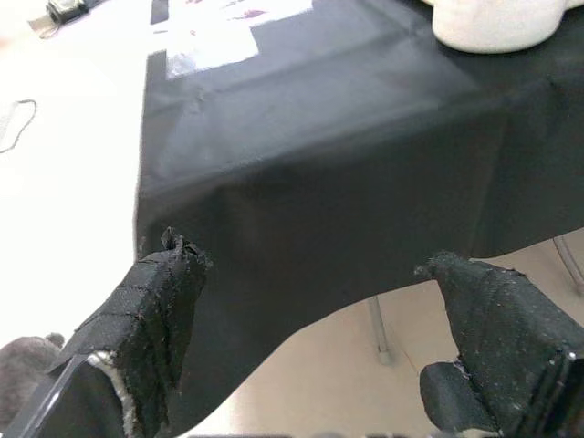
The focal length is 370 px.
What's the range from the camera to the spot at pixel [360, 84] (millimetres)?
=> about 314 mm
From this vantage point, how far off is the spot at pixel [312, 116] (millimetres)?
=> about 296 mm
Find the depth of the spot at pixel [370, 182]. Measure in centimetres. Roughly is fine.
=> about 30 cm
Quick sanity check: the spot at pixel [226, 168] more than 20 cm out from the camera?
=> yes
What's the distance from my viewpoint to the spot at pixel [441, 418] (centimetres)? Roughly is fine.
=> about 8 cm
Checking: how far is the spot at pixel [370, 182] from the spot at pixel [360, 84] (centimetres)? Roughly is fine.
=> about 9 cm
